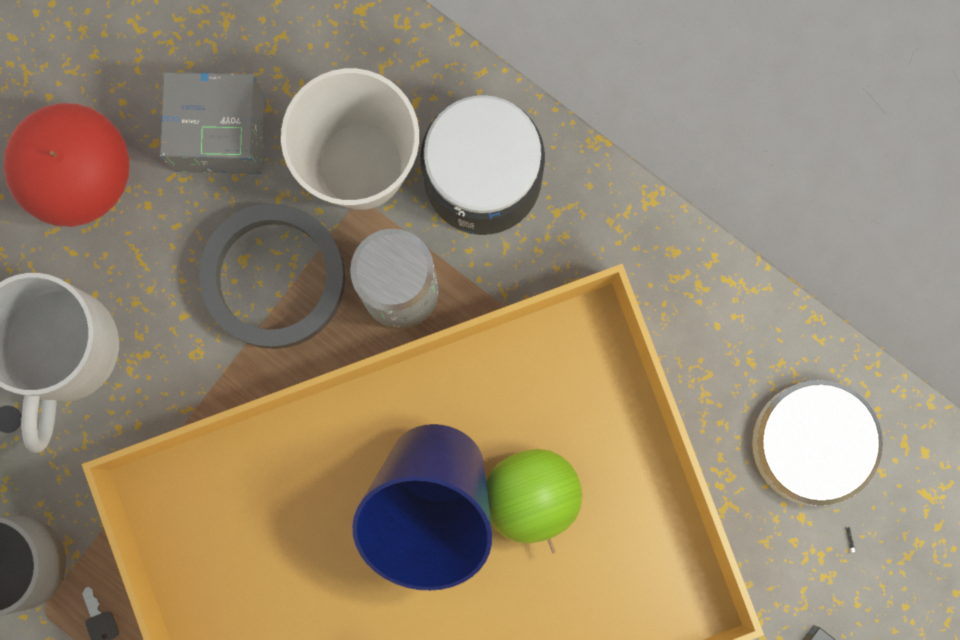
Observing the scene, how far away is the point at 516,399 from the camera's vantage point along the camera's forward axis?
1440 mm

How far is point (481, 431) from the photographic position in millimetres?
1438

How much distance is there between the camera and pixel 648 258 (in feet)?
4.761

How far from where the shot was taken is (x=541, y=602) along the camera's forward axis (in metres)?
1.427

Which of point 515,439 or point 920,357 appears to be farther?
point 920,357

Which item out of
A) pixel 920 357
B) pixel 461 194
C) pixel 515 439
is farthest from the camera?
pixel 920 357

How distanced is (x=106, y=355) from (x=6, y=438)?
0.102 m

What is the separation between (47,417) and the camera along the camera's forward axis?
141.5cm

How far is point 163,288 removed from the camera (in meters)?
1.451

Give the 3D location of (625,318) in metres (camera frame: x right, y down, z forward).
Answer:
(0.101, -0.001, 1.444)

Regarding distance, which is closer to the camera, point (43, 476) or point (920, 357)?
point (43, 476)

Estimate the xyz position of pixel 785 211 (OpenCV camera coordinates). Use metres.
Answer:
(0.307, -0.109, 2.091)

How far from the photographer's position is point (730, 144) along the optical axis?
82.55 inches

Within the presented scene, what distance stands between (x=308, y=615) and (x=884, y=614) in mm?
396

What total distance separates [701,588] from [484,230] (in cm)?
28.8

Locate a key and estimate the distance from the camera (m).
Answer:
(99,619), 1.426 m

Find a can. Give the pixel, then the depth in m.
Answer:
(395, 278), 1.315 m

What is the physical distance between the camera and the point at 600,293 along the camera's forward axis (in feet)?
4.744

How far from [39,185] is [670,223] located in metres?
0.433
